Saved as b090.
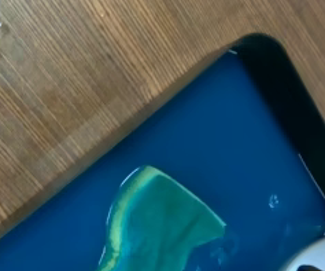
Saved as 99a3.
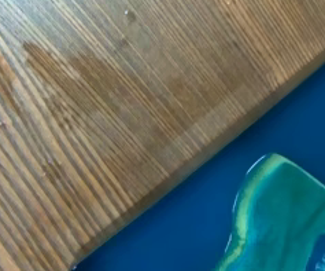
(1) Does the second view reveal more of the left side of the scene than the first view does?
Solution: yes
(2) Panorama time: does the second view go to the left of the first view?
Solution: yes
